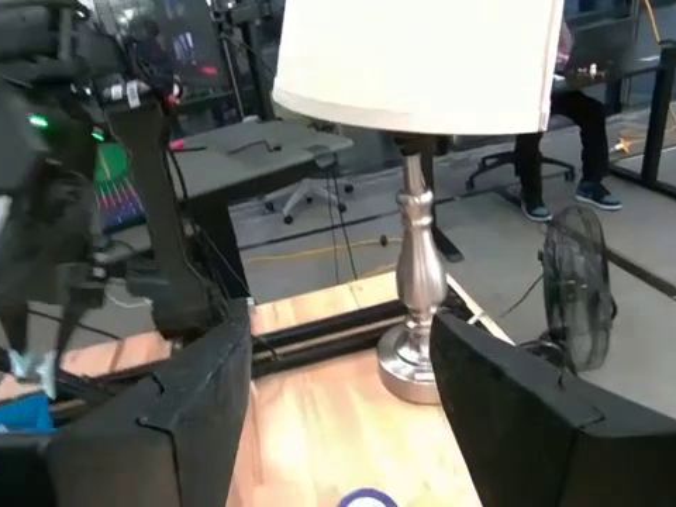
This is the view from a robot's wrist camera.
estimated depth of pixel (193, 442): 0.065 meters
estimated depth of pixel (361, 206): 3.373 meters
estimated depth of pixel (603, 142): 2.777 meters
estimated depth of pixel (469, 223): 2.837 meters
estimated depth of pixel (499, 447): 0.079 meters
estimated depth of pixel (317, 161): 1.118 meters
